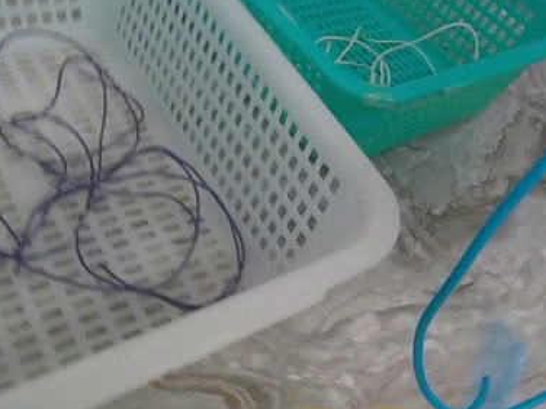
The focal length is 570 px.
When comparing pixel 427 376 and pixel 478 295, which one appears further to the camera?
pixel 478 295

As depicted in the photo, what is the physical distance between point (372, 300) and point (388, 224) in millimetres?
111

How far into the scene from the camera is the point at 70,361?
293mm

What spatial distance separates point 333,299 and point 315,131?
0.113m

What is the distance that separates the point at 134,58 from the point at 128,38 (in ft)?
0.054

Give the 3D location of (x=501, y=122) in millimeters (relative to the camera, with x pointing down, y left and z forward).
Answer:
(-76, -210, 505)

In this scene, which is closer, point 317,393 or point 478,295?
point 317,393

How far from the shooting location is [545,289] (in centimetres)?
38.6

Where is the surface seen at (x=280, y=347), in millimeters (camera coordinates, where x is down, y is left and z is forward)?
(82, -5, 324)

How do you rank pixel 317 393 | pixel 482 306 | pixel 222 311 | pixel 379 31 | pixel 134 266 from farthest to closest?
1. pixel 379 31
2. pixel 482 306
3. pixel 134 266
4. pixel 317 393
5. pixel 222 311

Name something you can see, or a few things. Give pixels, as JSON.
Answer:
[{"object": "whitish cable", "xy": [392, 45]}]

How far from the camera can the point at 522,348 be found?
13.79 inches

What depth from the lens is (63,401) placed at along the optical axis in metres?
0.185

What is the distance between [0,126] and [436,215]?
11.79 inches

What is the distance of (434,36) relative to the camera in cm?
53.7

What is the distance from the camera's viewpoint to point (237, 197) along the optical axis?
13.98 inches

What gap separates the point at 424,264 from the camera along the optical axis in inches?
15.04

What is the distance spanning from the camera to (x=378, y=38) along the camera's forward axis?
548 mm
